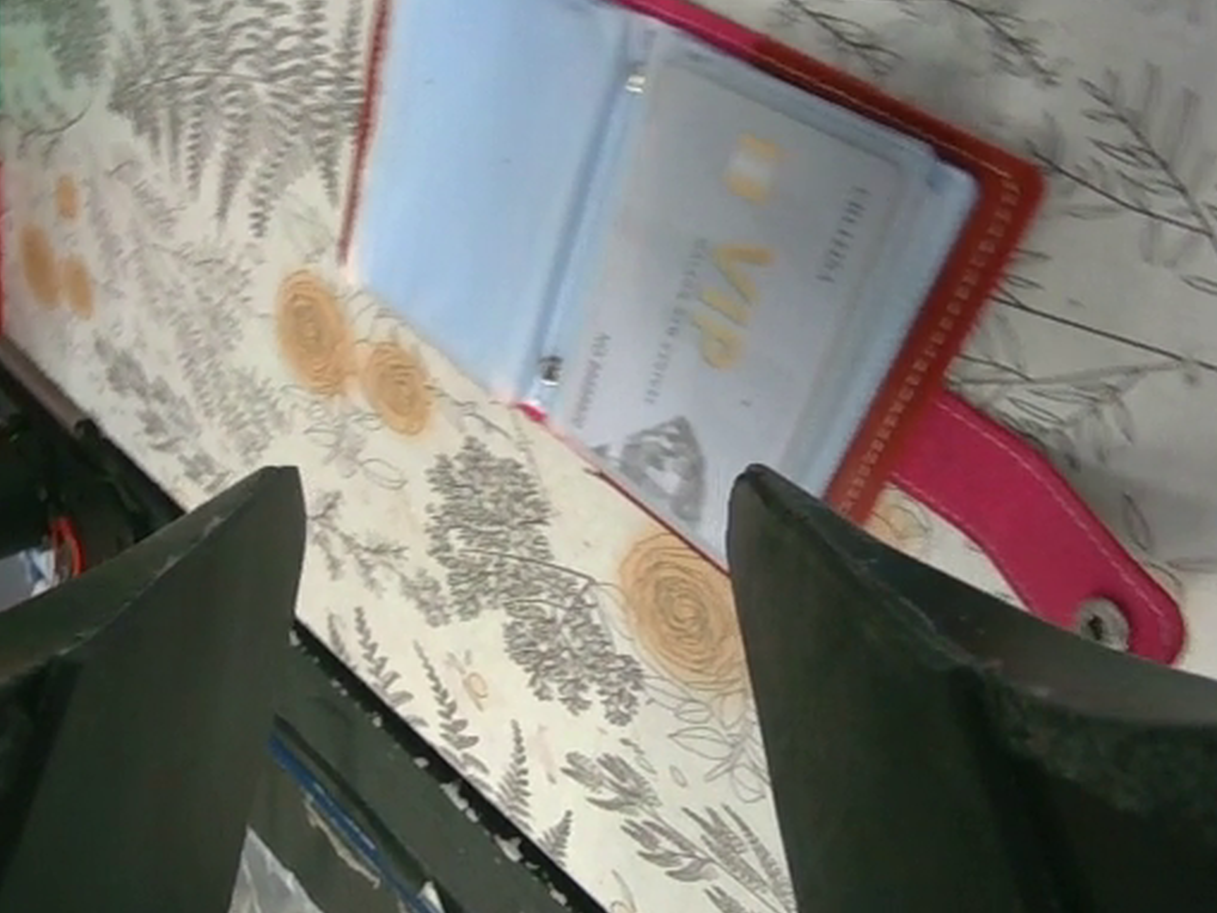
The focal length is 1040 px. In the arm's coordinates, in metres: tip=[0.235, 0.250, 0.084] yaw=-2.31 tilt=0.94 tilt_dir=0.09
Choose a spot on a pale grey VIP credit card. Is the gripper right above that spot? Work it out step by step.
Pale grey VIP credit card: pixel (763, 204)
Where the gripper would land: (768, 381)
Gap right in the image ≈ -0.003 m
Gap up in the image ≈ 0.033 m
Image right, in the arm's axes = (cos(yaw), sin(yaw)) = (cos(-2.31), sin(-2.31)) = (-0.674, -0.739)
Image up, in the arm's axes = (-sin(yaw), cos(yaw)) = (0.739, -0.674)
Move = gap right × image right + gap up × image up = -0.003 × (-0.674, -0.739) + 0.033 × (0.739, -0.674) = (0.026, -0.020) m
New position = tip + move = (0.235, 0.250) + (0.026, -0.020) = (0.261, 0.230) m
Distance to move = √(0.026² + (-0.020)²) = 0.033 m
Lined up (within 0.02 m)? 0.033 ≥ 0.02, so no
